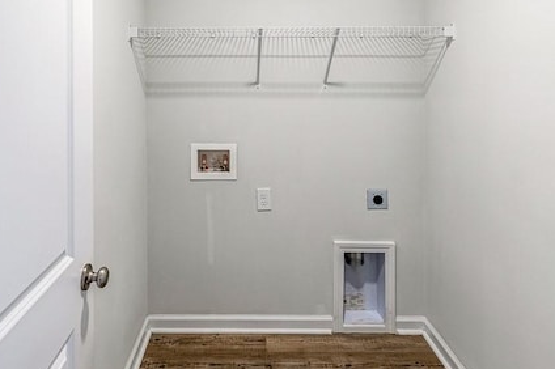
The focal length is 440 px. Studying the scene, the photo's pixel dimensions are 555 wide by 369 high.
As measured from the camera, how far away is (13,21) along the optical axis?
65 centimetres

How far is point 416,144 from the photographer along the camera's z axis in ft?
8.41

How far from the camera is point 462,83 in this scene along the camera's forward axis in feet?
6.84

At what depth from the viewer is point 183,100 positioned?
2.44m

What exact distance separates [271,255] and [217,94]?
0.97 meters

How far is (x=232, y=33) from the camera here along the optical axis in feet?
7.79

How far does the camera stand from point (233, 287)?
256 centimetres

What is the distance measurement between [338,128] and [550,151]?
1.18 meters

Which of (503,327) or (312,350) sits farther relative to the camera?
(312,350)

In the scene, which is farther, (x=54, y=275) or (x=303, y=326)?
(x=303, y=326)

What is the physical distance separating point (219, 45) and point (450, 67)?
3.96ft

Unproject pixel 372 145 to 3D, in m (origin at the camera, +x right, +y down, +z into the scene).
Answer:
(0.53, -0.22, 2.54)

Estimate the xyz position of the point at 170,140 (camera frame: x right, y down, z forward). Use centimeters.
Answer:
(-61, -25, 245)

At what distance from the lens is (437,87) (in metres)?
2.35

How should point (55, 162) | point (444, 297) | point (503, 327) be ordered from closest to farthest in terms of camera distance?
point (55, 162)
point (503, 327)
point (444, 297)

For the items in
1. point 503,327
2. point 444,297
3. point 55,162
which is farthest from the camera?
point 444,297

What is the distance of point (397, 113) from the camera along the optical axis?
99.8 inches

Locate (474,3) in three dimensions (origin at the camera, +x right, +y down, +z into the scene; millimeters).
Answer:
(850, -787, 1957)

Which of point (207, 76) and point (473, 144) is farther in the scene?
point (207, 76)

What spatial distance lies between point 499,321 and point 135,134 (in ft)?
5.97

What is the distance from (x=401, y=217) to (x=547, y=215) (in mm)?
1092

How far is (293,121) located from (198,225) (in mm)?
809

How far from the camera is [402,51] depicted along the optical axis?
8.21 feet
